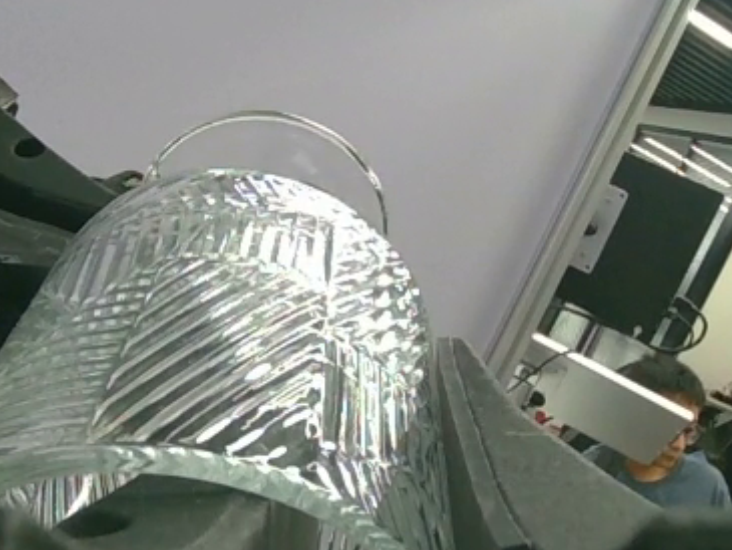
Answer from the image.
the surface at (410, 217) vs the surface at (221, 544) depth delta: 33.8 inches
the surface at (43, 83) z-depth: 31.4 inches
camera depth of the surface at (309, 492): 3.7 inches
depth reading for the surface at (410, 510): 4.1 inches
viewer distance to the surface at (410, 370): 5.0 inches
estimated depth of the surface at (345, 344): 4.8 inches
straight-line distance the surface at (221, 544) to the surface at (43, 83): 32.0 inches
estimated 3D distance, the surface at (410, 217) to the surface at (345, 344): 31.6 inches
